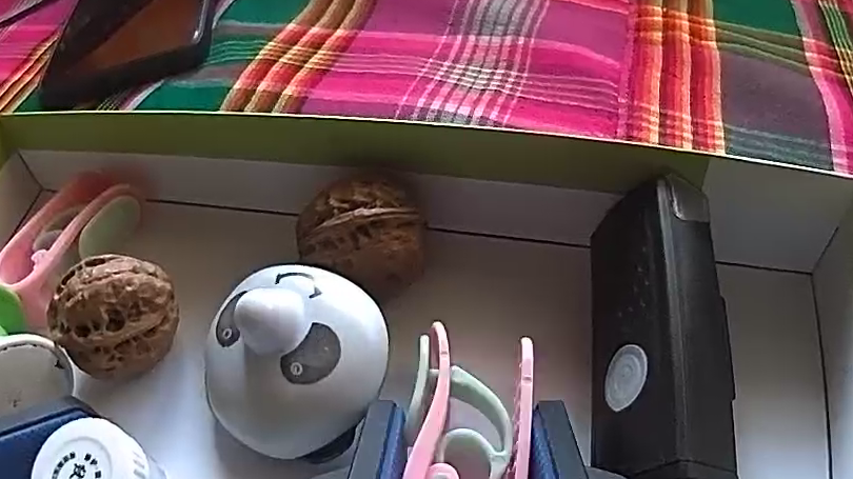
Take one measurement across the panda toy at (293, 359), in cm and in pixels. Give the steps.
Actual size ~ 4.0 cm
Endpoints: (243, 443), (343, 276)
Size in the image = sqrt((343 - 243)**2 + (443 - 276)**2) = 195 px
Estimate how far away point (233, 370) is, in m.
0.123
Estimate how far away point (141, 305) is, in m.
0.133
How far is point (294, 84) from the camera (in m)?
0.203
